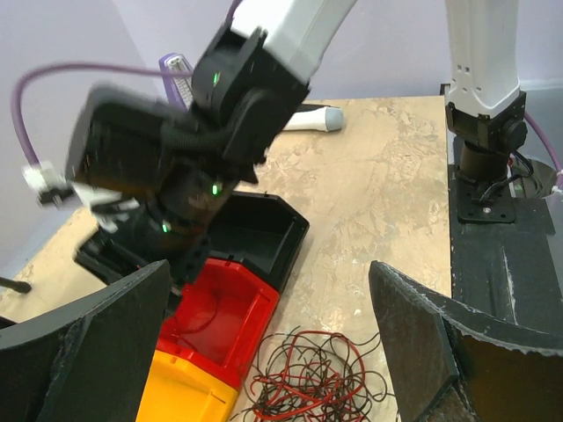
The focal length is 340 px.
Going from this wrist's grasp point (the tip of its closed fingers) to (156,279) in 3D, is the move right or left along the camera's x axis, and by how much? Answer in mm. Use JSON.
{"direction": "left", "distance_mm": 42}

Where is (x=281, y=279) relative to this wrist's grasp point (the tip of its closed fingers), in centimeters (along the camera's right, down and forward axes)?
(0.1, 6.1, 29.9)

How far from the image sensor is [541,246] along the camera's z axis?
1.399 ft

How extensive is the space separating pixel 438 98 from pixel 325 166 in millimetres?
301

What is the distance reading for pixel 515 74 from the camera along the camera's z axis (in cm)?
38.6

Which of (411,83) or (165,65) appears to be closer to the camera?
(165,65)

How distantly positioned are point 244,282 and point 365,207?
0.23m

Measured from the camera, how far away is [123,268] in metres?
0.29

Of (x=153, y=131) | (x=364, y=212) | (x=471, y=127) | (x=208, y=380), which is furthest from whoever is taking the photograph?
(x=364, y=212)

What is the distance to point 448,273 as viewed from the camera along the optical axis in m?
0.43

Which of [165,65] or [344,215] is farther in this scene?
[165,65]

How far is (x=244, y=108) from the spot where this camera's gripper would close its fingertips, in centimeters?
12.8

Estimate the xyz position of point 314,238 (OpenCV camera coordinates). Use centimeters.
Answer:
(4.1, 3.8, 52.1)

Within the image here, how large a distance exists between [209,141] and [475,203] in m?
0.41

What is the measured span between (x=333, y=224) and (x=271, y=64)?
0.33m

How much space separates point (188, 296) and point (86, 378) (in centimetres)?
42.2

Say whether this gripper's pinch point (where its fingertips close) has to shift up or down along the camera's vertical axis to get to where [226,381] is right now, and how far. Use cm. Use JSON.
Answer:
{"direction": "down", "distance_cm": 15.2}

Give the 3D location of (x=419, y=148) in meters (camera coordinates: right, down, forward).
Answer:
(0.238, -0.118, 0.614)

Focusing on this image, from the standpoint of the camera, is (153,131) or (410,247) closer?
(153,131)

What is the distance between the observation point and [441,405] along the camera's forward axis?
3.23 inches

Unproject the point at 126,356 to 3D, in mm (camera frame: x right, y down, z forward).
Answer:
(-50, 44, 106)

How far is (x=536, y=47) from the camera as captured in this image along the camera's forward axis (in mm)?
631

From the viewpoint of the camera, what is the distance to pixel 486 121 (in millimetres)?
413

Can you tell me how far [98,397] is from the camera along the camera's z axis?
90 mm

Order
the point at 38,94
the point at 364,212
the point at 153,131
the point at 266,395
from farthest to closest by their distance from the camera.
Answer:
the point at 38,94
the point at 364,212
the point at 266,395
the point at 153,131

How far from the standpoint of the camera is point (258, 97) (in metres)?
0.23

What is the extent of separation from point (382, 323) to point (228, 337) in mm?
344
